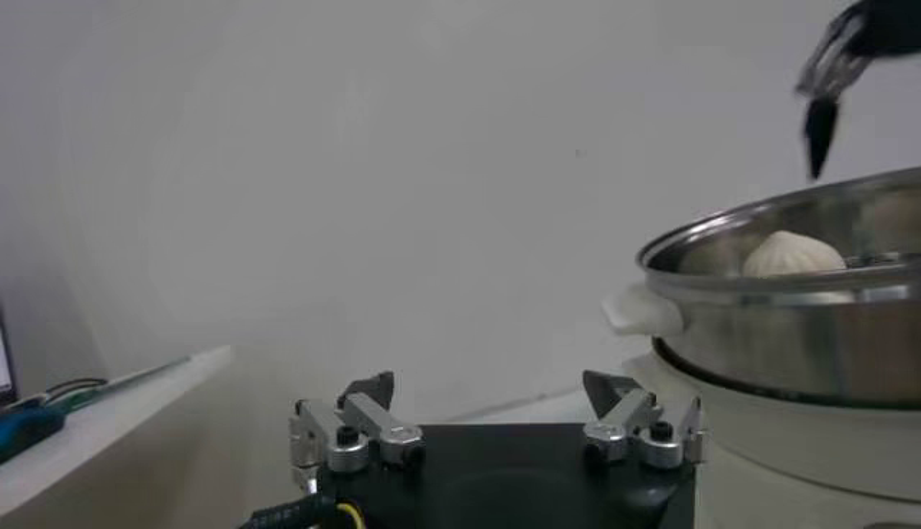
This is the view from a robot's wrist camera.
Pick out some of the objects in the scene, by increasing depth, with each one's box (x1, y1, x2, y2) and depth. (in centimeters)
silver steamer pot: [638, 168, 921, 410], 23.3 cm
white electric cooker: [603, 168, 921, 529], 25.4 cm
white steamed bun: [743, 231, 846, 277], 39.4 cm
black computer monitor: [0, 319, 17, 405], 61.6 cm

